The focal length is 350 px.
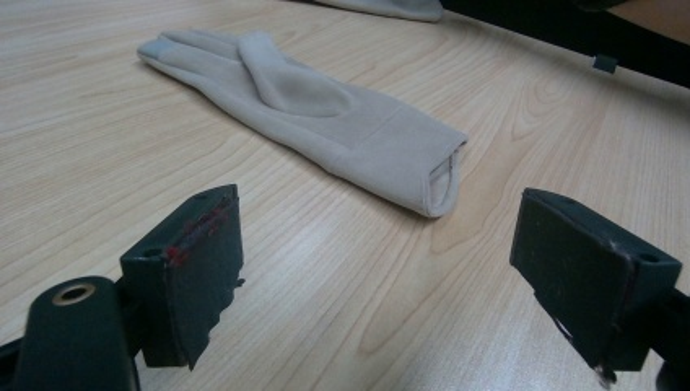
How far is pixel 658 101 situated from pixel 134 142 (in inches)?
16.69

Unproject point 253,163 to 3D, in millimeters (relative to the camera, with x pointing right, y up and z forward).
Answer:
(-50, 18, 192)

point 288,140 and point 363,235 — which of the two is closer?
point 363,235

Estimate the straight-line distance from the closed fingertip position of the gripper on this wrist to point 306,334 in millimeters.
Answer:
51

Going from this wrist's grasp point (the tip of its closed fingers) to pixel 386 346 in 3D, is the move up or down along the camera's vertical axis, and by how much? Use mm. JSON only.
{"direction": "down", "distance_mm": 47}

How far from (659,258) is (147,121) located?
23.4 cm

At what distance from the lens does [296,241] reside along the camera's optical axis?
15.8 cm

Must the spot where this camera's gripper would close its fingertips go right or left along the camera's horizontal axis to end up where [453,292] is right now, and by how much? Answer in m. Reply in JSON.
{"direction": "right", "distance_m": 0.036}

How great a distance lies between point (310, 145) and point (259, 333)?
0.11 metres

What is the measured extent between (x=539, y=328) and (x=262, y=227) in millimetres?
124

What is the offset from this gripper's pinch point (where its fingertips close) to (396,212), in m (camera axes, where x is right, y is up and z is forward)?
(0.016, -0.001, 0.065)

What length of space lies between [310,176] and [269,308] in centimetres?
7.8

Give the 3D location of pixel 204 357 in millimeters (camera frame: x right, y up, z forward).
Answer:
(-47, -54, 118)

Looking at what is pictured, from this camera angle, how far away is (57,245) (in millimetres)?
142

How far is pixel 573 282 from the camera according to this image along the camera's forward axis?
0.08 metres

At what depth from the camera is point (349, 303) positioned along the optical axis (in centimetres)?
13.9

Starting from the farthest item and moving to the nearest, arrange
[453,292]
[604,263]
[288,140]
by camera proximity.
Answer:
[288,140], [453,292], [604,263]

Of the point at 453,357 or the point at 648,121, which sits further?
the point at 648,121

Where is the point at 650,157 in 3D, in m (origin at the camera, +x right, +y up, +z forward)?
(0.215, 0.027, 0.247)

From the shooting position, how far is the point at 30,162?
0.17m

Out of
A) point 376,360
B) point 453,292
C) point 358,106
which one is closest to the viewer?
point 376,360

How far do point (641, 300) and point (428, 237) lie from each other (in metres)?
0.11

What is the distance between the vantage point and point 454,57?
0.34 m

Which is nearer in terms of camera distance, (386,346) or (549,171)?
(386,346)

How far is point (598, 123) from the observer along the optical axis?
27.6 centimetres

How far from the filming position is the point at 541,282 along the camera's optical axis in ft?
0.28

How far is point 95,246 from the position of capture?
0.14 m
